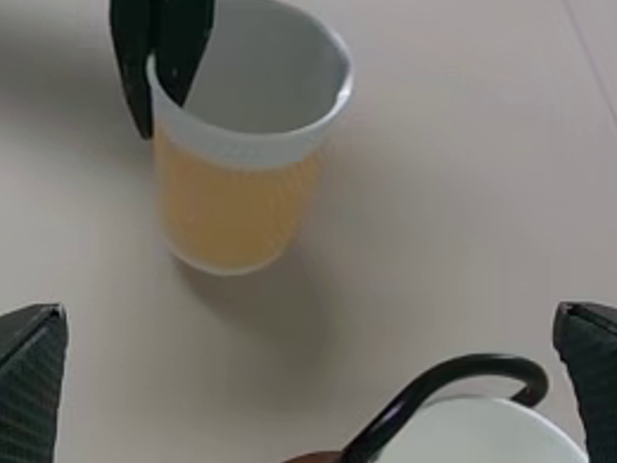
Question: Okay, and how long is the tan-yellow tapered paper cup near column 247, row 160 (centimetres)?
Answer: 10.7 centimetres

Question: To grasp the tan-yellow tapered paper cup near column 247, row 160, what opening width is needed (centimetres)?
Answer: 6.3 centimetres

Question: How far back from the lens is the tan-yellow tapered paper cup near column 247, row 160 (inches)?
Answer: 12.5 inches

